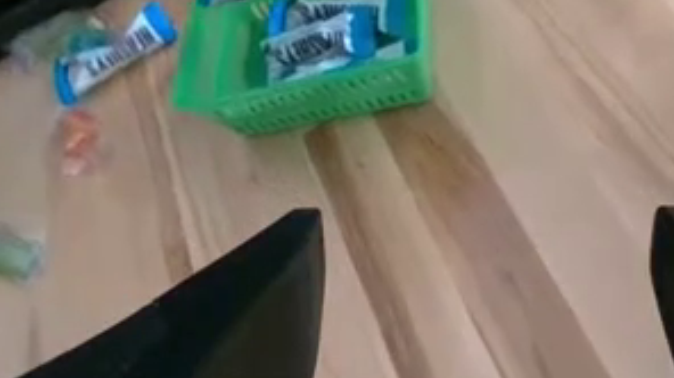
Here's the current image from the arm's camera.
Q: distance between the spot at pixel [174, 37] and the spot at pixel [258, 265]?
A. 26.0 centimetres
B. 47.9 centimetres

B

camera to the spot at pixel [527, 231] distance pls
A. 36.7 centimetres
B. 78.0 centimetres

A

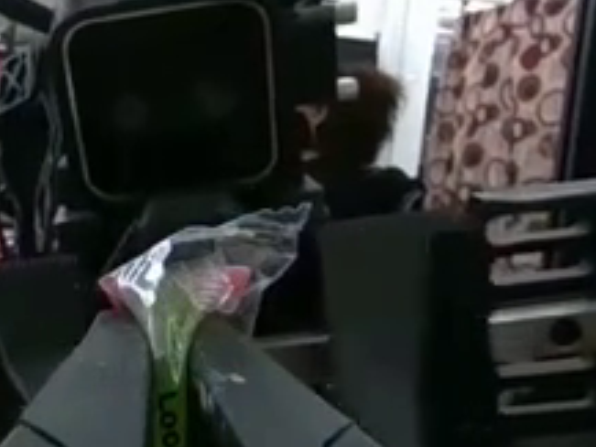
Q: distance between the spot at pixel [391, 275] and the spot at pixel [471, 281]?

1.9 centimetres

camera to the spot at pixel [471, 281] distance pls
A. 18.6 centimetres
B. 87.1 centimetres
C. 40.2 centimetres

A

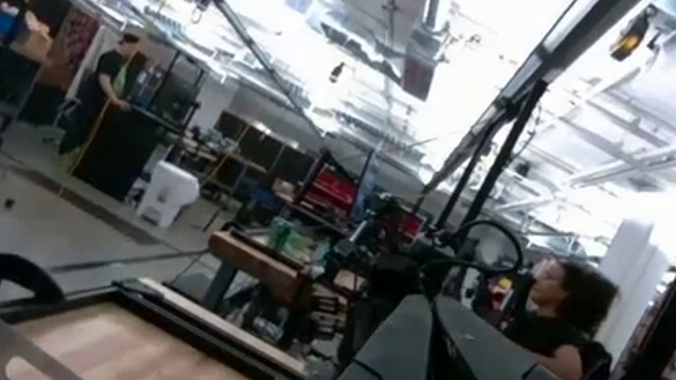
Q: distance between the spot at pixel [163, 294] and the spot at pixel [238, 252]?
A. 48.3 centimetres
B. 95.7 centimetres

B

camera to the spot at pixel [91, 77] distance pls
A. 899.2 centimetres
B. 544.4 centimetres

B

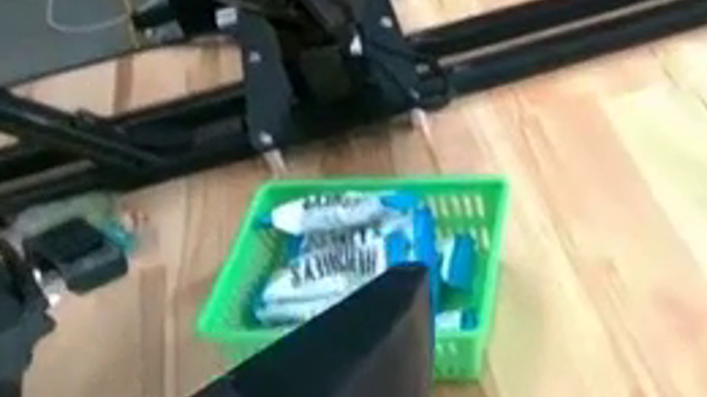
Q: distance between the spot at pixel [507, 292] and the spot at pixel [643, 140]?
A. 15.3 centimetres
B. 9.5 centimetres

A

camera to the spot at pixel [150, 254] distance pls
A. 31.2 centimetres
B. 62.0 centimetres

B

